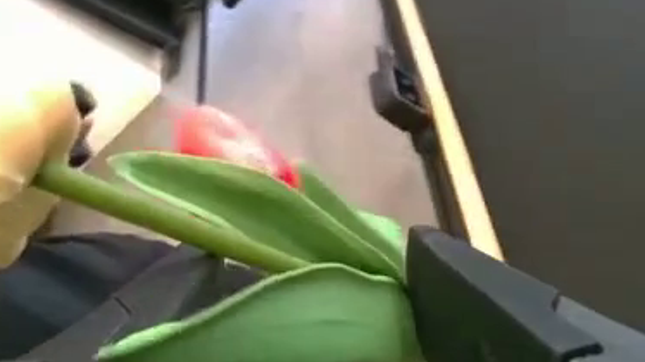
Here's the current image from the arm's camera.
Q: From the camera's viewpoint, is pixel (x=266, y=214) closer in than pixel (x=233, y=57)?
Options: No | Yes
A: Yes
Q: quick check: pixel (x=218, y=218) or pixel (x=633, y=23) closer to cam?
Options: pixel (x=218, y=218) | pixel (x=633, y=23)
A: pixel (x=218, y=218)
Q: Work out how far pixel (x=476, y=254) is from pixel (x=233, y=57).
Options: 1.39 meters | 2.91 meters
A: 2.91 meters
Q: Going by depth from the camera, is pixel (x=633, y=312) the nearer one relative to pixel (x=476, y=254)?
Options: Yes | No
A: No
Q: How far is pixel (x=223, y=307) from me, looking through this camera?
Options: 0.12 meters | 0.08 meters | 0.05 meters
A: 0.08 meters
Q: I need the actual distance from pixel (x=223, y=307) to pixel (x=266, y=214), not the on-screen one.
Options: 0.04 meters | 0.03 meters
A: 0.03 meters
